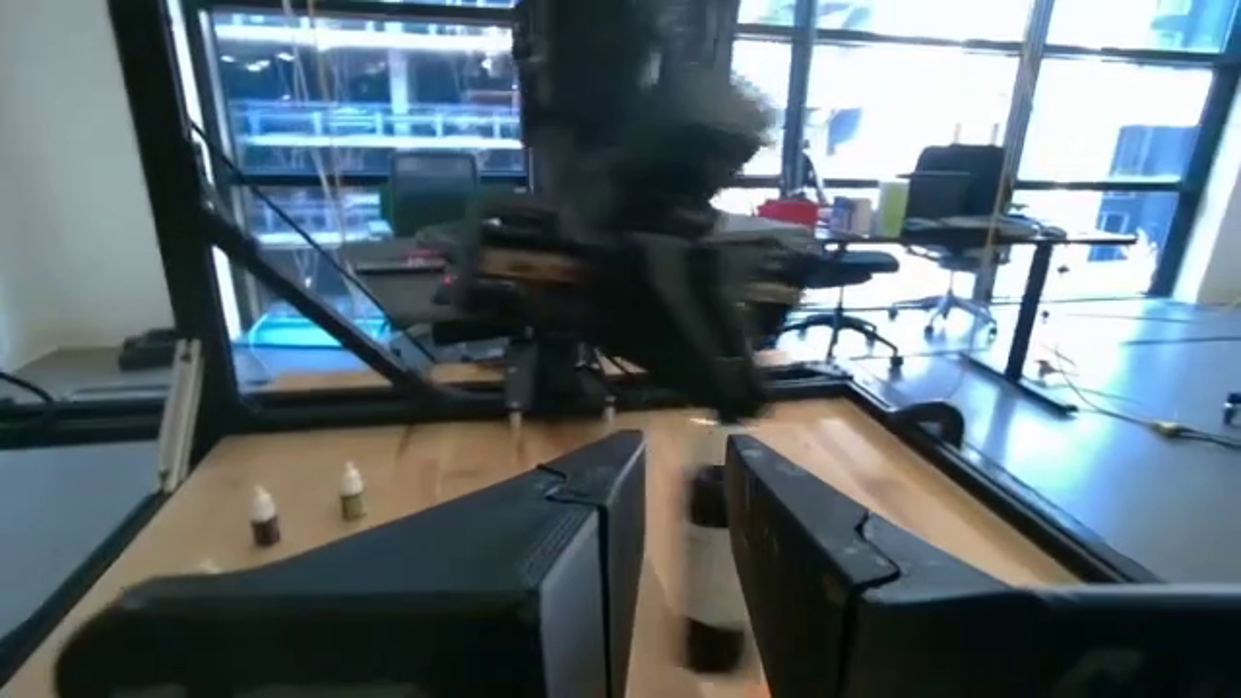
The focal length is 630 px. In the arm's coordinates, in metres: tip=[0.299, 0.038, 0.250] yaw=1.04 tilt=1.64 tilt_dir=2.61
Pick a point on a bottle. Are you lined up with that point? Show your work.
Bottle: pixel (718, 619)
Spot straight below the gripper: below the picture
Gap right in the picture ≈ 0.016 m
Gap up in the picture ≈ 0.083 m
Picture right, in the arm's axes = (cos(yaw), sin(yaw)) = (cos(1.04), sin(1.04)) = (0.506, 0.862)
Picture up, in the arm's axes = (-sin(yaw), cos(yaw)) = (-0.862, 0.506)
Move = gap right × picture right + gap up × picture up = 0.016 × (0.506, 0.862) + 0.083 × (-0.862, 0.506) = (-0.063, 0.056) m
Goal = tip + move = (0.299, 0.038) + (-0.063, 0.056) = (0.236, 0.094) m
Distance to move = √((-0.063)² + 0.056²) = 0.084 m
Lined up (within 0.02 m)? 0.084 ≥ 0.02, so no
